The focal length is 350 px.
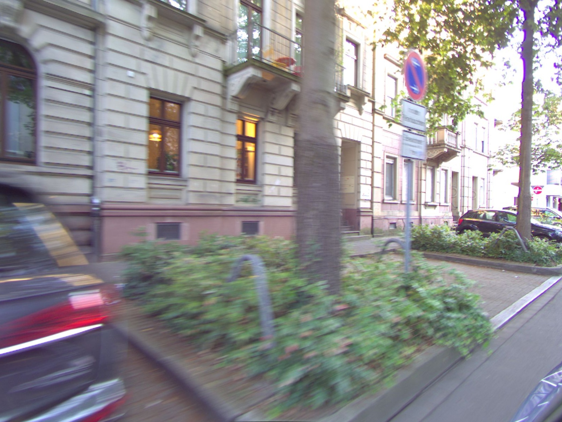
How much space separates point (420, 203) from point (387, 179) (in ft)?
10.4

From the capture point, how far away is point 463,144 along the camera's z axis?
2174 centimetres

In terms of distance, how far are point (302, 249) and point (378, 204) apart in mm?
5978

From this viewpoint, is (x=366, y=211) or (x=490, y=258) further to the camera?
(x=366, y=211)

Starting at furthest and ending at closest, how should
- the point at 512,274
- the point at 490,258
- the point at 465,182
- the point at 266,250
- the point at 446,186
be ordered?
the point at 465,182, the point at 446,186, the point at 490,258, the point at 512,274, the point at 266,250

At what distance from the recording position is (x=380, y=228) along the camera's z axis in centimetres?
1469

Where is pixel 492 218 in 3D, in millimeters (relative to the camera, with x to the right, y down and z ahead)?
(8335, 297, 13971)

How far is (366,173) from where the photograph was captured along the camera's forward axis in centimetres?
1403

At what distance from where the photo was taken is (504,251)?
9.37 metres

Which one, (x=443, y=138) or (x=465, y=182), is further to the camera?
(x=465, y=182)

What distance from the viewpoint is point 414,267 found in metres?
8.45

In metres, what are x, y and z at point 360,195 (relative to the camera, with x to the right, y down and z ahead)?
(3.11, -0.59, 13.82)

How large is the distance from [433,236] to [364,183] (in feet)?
12.3

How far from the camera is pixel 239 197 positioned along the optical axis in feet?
32.3

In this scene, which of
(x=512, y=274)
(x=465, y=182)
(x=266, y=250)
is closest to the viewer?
(x=266, y=250)

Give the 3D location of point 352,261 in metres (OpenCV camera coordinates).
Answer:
(1.83, 1.24, 9.08)

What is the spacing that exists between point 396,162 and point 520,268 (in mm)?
8267

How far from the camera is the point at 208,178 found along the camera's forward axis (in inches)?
349

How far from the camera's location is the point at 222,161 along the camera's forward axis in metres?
9.26

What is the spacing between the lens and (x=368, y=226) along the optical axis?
14.1m

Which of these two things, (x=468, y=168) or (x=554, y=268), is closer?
(x=554, y=268)

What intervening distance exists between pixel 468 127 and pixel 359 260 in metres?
17.1

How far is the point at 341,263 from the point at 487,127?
2243 centimetres
